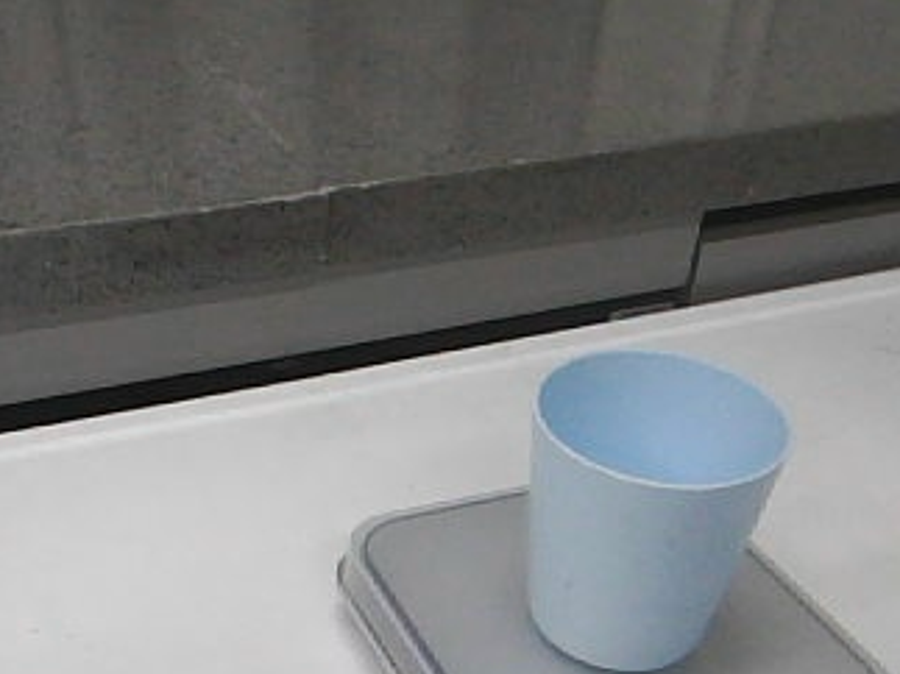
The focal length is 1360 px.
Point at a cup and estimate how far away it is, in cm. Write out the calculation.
Pixel: (658, 449)
Edge pixels: (565, 650), (689, 361)
Size in pixels = sqrt((689 - 565)**2 + (650 - 361)**2) = 314 px
Real size ~ 9.9 cm
Depth = focal length * real size / size in pixels = 1360 * 9.9 / 314 = 42.9 cm
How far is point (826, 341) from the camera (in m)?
0.692
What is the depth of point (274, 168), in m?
0.603
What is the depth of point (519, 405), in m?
0.635
